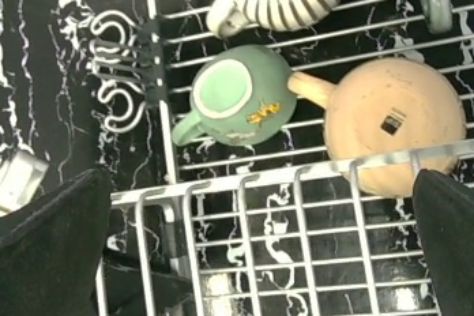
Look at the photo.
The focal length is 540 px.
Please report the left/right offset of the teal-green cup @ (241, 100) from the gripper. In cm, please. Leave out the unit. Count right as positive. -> -1.7
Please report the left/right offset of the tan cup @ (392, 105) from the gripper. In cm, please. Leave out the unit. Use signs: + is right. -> 8.6
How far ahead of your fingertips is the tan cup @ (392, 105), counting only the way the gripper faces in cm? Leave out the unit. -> 15.1
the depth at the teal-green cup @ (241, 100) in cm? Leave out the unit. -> 41.2
